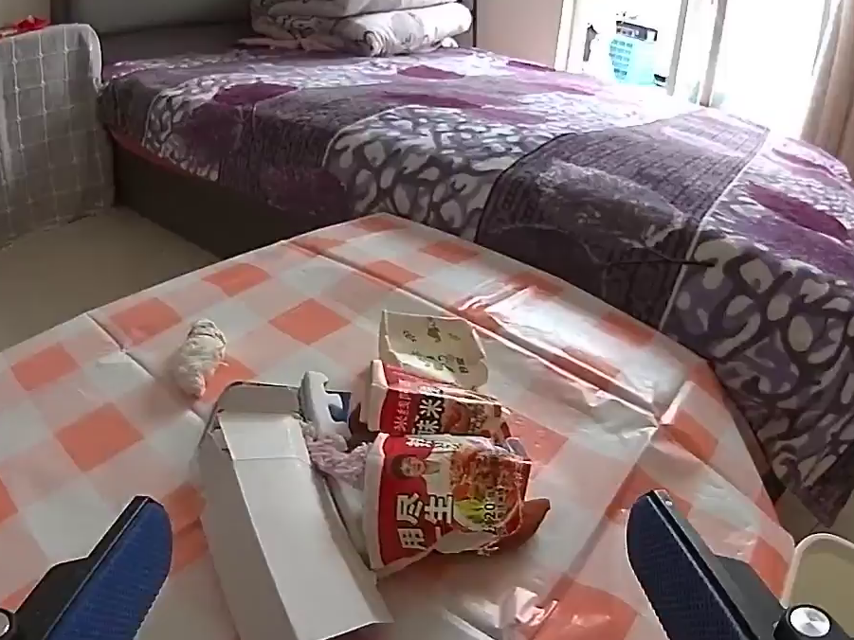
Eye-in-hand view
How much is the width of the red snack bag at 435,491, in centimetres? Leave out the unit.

8.0

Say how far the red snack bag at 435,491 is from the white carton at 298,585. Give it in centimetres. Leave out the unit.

8.5

